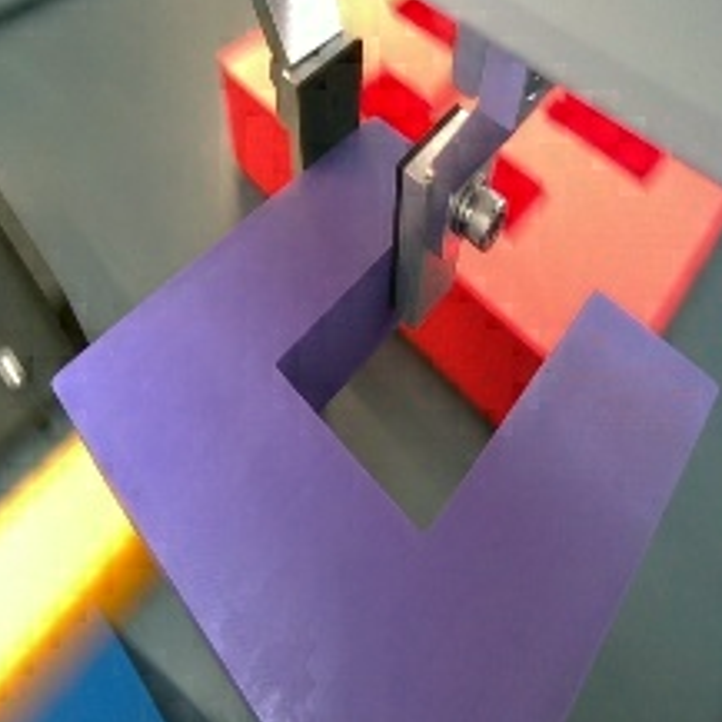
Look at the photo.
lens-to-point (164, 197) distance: 305 mm
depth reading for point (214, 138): 331 mm
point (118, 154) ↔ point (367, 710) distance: 314 mm
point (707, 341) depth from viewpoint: 279 mm
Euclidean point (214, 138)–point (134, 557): 216 mm
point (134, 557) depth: 190 mm
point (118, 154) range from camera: 320 mm
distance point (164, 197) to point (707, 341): 309 mm
